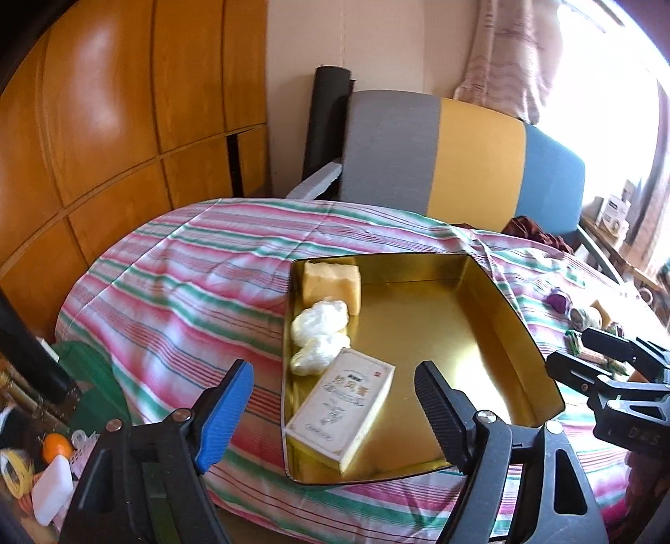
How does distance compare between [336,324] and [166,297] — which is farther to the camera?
[166,297]

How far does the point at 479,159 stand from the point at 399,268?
800mm

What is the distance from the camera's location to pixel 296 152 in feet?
4.14

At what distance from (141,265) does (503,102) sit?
1399 millimetres

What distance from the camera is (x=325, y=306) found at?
0.968 feet

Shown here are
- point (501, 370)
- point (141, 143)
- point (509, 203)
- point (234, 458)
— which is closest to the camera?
point (234, 458)

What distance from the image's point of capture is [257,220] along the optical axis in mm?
547

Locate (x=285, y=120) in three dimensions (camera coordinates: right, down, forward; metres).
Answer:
(-0.259, -0.933, 1.150)

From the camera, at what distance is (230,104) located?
0.83m

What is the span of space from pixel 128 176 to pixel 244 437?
0.78 metres

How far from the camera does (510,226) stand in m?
0.66

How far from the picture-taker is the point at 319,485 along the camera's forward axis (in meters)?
0.14

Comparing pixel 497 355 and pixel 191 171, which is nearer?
pixel 497 355

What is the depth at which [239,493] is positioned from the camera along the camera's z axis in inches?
6.68

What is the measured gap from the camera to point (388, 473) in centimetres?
18.7

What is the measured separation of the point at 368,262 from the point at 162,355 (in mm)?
306

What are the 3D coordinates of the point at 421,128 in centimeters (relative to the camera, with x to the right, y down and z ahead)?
(34.6, -64.6, 81.5)
